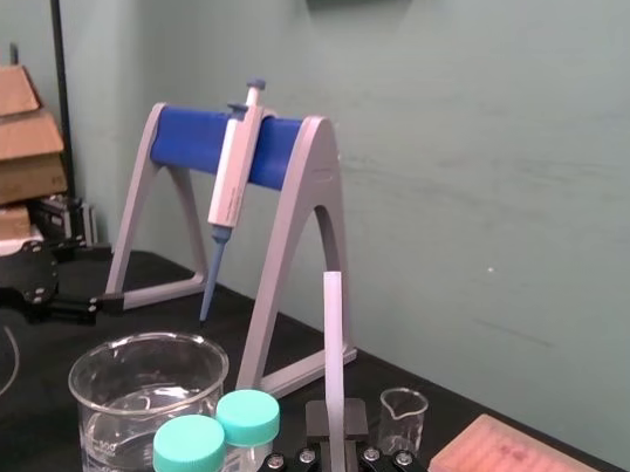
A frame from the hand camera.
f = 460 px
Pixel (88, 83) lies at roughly 154.7 cm from the camera.
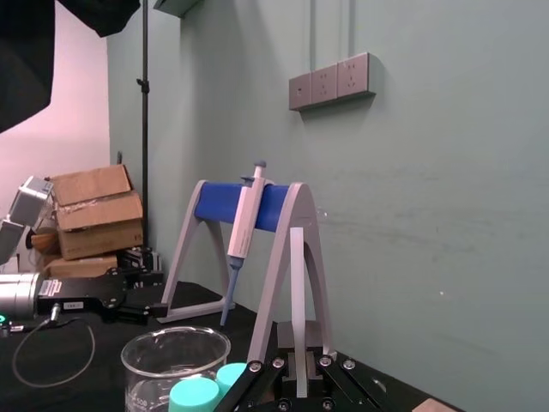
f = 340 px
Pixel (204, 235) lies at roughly 144.3 cm from the camera.
